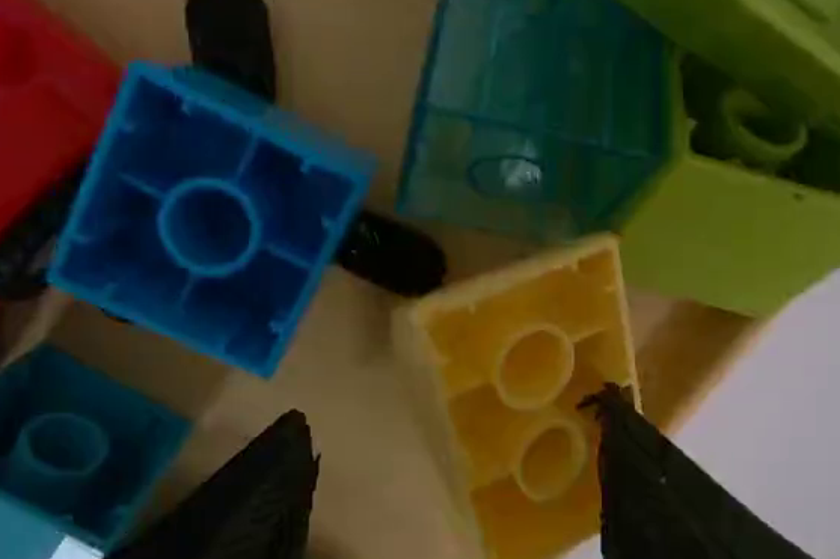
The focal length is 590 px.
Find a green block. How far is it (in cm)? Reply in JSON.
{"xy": [742, 220], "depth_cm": 7.8}
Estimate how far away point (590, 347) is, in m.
0.09
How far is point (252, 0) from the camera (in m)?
0.09
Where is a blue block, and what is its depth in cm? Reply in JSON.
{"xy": [208, 229], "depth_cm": 8.3}
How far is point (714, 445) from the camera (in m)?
0.12
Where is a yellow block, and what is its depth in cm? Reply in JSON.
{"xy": [534, 412], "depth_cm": 8.9}
